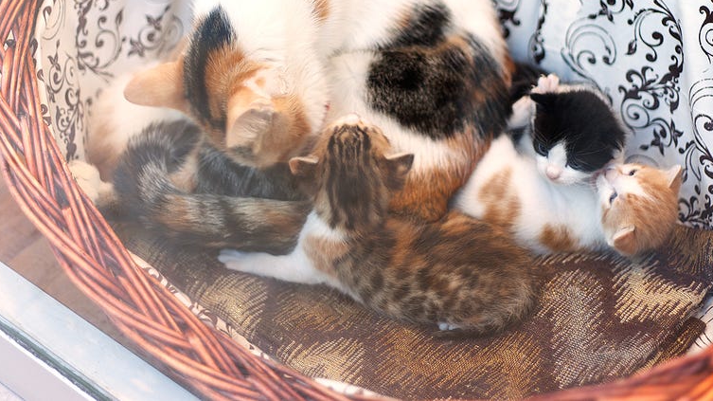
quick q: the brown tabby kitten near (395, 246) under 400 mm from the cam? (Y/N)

N

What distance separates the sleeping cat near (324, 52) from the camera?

940 mm

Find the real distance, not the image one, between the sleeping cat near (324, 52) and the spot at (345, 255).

154 mm

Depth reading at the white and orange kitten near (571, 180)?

939 mm

